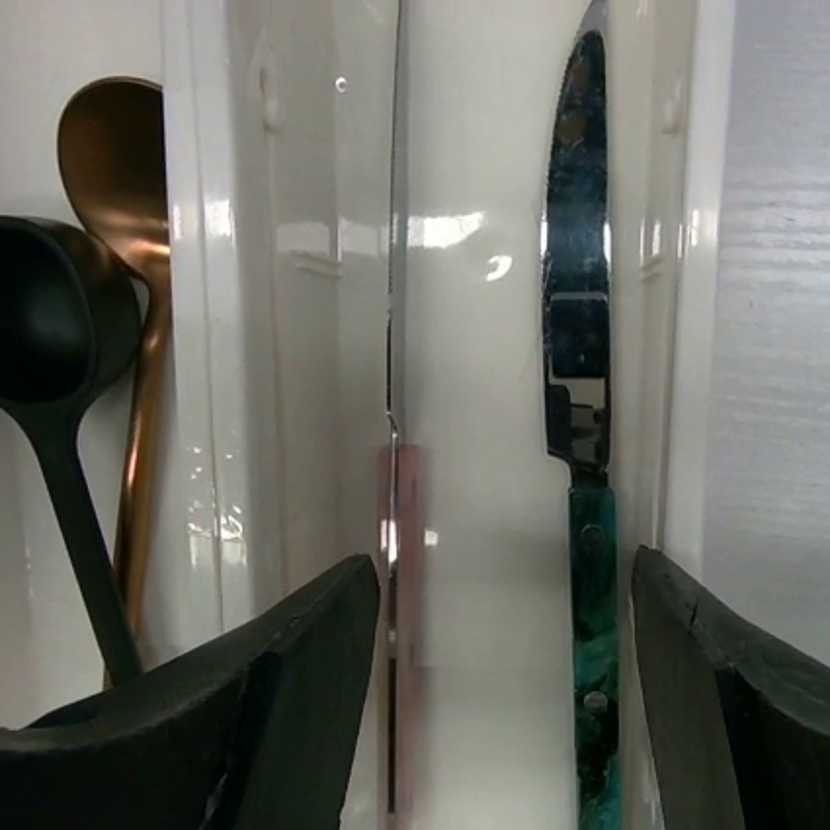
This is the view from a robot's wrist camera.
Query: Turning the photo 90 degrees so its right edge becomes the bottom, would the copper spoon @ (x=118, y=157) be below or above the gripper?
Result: above
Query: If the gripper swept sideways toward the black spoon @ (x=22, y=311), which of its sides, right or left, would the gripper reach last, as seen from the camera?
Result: left
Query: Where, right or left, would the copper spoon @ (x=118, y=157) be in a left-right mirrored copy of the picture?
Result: right
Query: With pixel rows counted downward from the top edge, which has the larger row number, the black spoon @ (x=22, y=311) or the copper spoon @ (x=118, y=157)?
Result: the black spoon
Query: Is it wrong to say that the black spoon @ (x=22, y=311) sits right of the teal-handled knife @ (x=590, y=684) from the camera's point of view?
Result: yes
